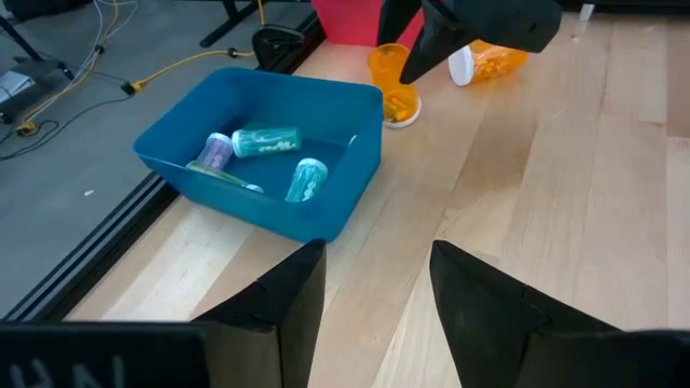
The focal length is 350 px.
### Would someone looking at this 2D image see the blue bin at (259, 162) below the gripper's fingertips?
no

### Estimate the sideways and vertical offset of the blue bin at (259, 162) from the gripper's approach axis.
left by 10.0 centimeters, down by 3.1 centimeters

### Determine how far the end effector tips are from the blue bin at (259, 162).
26.4 centimeters

